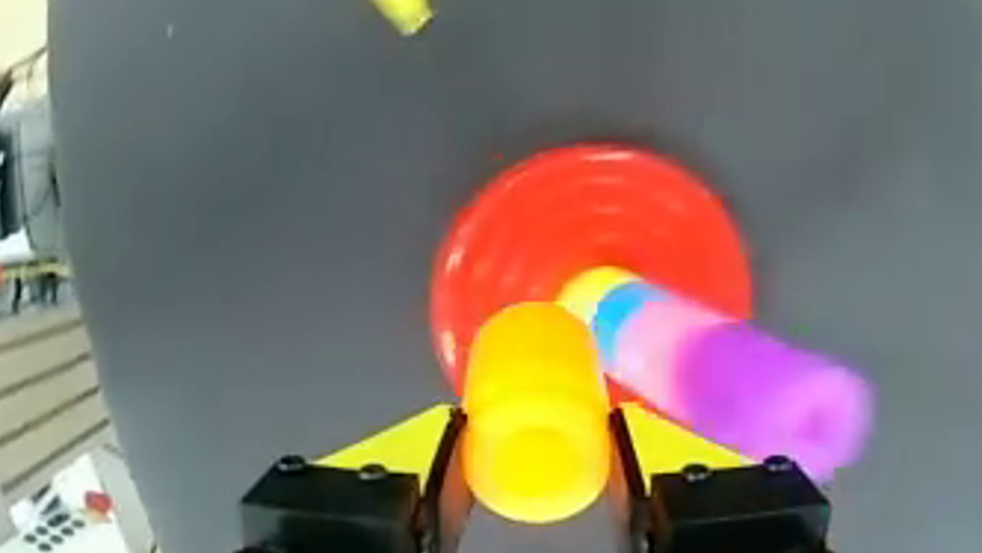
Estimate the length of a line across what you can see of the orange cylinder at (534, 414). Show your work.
True size: about 2.4 cm
Opposite edges: (465, 414), (607, 414)
Size in pixels = 607 - 465 = 142 px
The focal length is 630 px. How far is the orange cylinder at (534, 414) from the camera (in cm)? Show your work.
Depth = focal length * true size / size in pixels = 630 * 2.4 / 142 = 10.6 cm
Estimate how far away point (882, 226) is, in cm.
38.2
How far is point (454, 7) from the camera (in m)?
0.330
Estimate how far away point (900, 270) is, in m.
0.386
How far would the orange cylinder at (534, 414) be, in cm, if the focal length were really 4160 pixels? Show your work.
Depth = focal length * true size / size in pixels = 4160 * 2.4 / 142 = 70.3 cm
